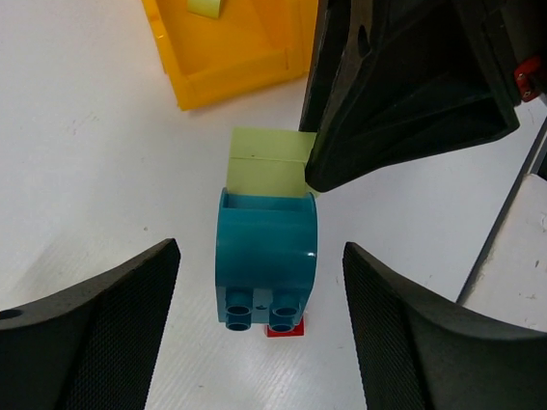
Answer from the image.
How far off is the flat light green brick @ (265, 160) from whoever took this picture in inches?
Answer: Roughly 6.3 in from the viewpoint.
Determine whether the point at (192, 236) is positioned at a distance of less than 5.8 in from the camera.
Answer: nope
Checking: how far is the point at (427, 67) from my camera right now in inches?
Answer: Approximately 4.5 in.
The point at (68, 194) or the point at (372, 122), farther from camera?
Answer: The point at (68, 194), by depth.
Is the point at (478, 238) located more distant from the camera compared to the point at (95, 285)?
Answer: yep
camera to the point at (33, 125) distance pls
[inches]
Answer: Maybe 13.2 in.
